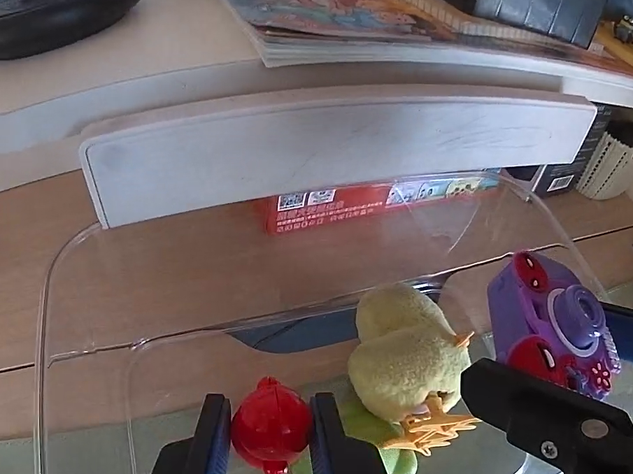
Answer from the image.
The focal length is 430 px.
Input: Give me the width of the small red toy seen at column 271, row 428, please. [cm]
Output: ~2.0 centimetres
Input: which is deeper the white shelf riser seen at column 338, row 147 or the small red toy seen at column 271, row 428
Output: The white shelf riser
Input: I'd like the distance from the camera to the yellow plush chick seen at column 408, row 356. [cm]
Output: ~18.1 centimetres
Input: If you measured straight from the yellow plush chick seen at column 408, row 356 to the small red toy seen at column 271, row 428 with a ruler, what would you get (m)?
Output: ~0.100 metres
